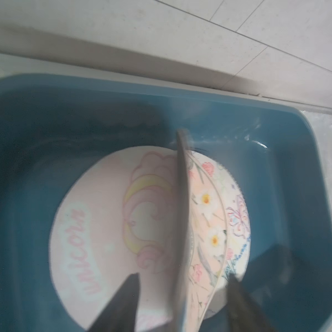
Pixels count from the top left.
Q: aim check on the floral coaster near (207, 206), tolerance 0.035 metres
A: no
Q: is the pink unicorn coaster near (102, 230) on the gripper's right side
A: no
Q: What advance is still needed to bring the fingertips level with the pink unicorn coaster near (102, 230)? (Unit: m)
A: 0.057 metres
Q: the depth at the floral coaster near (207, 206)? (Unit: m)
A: 0.212 metres
